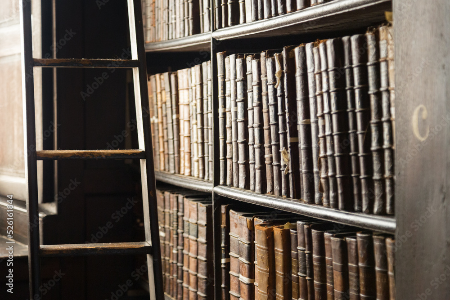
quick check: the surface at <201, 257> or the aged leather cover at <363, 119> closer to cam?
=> The aged leather cover at <363, 119> is nearer.
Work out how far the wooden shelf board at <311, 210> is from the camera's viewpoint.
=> The camera is 4.5 ft from the wooden shelf board at <311, 210>.
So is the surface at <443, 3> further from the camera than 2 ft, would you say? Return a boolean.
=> true
